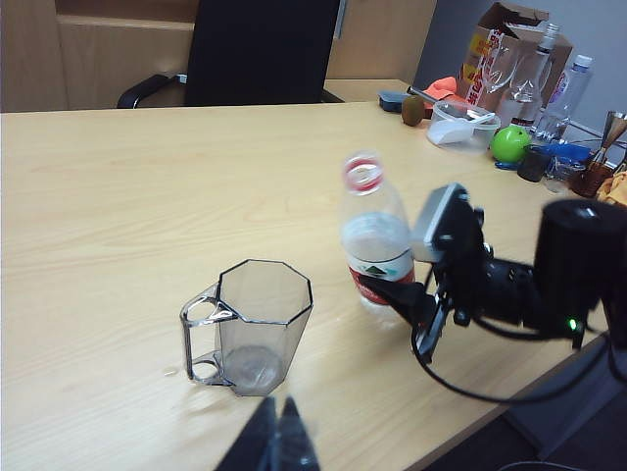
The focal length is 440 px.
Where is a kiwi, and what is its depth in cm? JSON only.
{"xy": [412, 108], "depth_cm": 106.8}
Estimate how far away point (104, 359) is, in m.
0.40
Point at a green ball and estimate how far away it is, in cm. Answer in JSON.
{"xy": [507, 144], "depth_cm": 95.1}
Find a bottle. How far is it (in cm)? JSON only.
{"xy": [552, 123], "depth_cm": 109.4}
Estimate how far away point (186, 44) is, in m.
1.43
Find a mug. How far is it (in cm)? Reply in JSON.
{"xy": [262, 299], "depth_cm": 40.4}
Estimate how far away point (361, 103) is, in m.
1.18
